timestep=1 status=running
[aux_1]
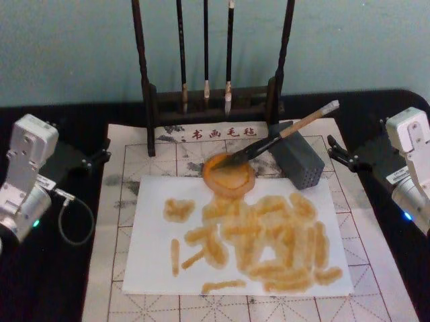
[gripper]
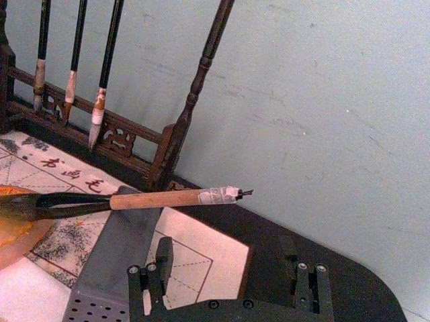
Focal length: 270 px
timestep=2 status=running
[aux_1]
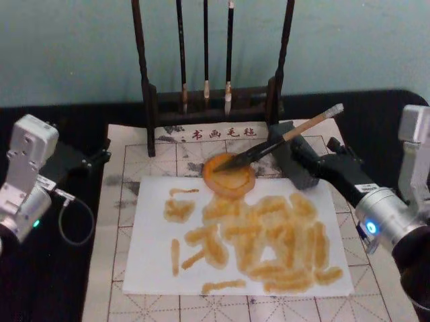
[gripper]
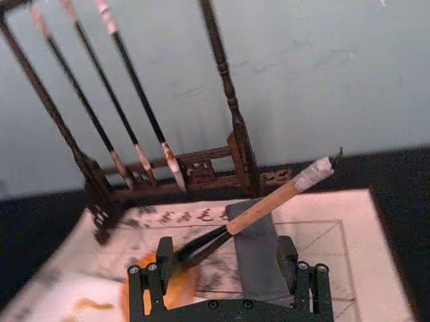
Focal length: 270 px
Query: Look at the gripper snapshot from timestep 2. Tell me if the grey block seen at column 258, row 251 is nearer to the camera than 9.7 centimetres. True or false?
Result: False
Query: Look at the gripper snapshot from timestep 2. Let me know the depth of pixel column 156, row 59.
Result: Approximately 41.9 centimetres
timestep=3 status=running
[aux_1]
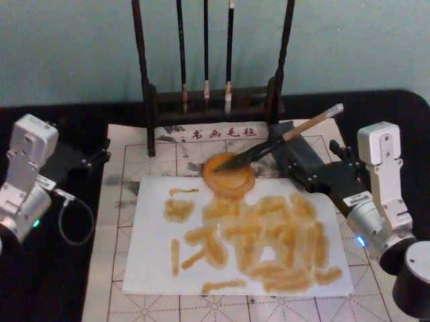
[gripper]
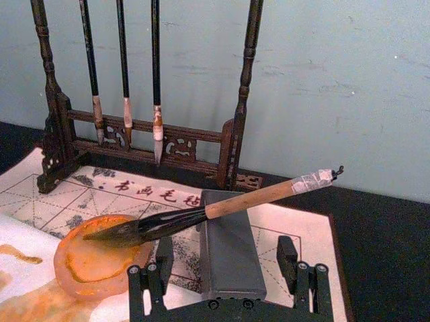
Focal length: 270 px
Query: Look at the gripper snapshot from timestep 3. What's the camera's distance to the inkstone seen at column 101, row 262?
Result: Approximately 25.7 centimetres
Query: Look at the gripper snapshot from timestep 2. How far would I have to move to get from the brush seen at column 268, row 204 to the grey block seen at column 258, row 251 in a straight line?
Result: Approximately 4.6 centimetres
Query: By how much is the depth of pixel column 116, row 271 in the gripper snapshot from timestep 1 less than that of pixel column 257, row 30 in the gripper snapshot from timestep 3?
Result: 7.6 centimetres
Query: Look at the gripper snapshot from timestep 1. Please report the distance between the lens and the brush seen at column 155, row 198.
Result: Approximately 22.4 centimetres
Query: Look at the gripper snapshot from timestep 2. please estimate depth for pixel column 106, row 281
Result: Approximately 34.8 centimetres
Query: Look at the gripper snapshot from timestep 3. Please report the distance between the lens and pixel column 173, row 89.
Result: Approximately 44.1 centimetres
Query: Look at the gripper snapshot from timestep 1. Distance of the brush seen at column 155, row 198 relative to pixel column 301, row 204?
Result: Approximately 27.8 centimetres
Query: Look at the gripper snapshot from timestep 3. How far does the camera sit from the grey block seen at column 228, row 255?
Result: Approximately 21.9 centimetres
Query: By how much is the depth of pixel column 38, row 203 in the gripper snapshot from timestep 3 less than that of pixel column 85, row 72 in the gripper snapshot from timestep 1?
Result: 9.5 centimetres
